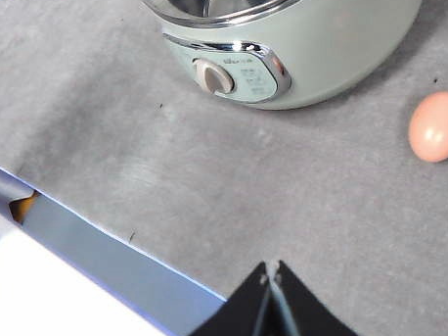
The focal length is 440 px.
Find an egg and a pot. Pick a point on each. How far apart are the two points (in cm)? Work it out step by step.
Egg: pixel (439, 126), depth ≈ 33.7 cm
Pot: pixel (323, 42), depth ≈ 34.1 cm
Gap across the image ≈ 11.0 cm
Depth gap = 34.1 - 33.7 = 0.4 cm
Straight-line distance = √(gap across the image² + depth gap²) = √(11.0² + 0.4²) = 11.0 cm
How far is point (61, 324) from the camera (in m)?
0.436
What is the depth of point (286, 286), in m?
0.112
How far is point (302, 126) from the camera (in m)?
0.428
